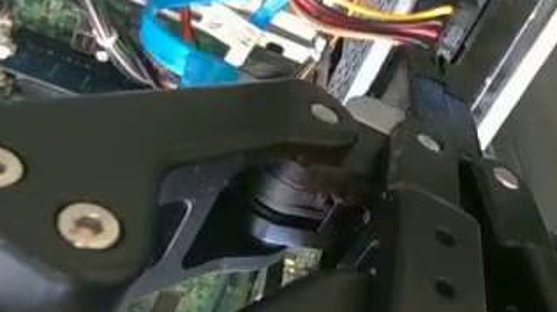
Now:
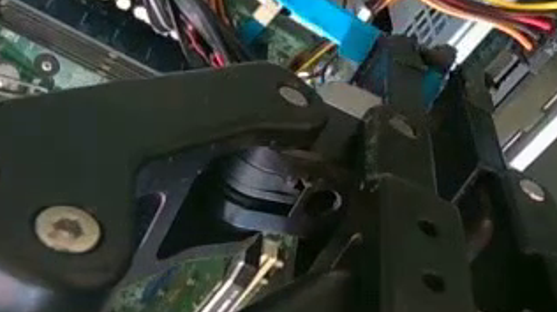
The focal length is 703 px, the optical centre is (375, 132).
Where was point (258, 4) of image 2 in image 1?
[227, 47]
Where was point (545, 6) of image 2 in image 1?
[429, 13]
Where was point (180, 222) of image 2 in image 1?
on the gripper
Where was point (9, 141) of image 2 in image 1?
on the gripper
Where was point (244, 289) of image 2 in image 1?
out of view
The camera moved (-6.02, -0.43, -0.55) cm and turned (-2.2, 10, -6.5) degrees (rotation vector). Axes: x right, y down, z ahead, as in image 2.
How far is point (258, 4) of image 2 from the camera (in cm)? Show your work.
Same point in image 1: (227, 47)
Lens distortion: small
Without the rotation = (227, 47) rotated by (2.2, -10, 6.5) degrees = (105, -10)
Disparity in x = 105 - 258 = -153 px
Pixels from centre = 105 - 375 = -270 px
Depth = (focal length × move right - pixels from centre × move ahead) / disparity = (703 × (-6.02) - (-270) × (-0.55)) / (-153) = (-4232.06 - 148.5) / (-153) = -4380.56 / (-153) = 28.6 cm
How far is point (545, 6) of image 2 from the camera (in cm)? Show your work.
Same point in image 1: (429, 13)
Lens distortion: small
Without the rotation = (429, 13) rotated by (2.2, -10, 6.5) degrees = (321, -15)
Disparity in x = 321 - 545 = -224 px
Pixels from centre = 321 - 375 = -54 px
Depth = (focal length × move right - pixels from centre × move ahead) / disparity = (703 × (-6.02) - (-54) × (-0.55)) / (-224) = (-4232.06 - 29.7) / (-224) = -4261.76 / (-224) = 19.0 cm
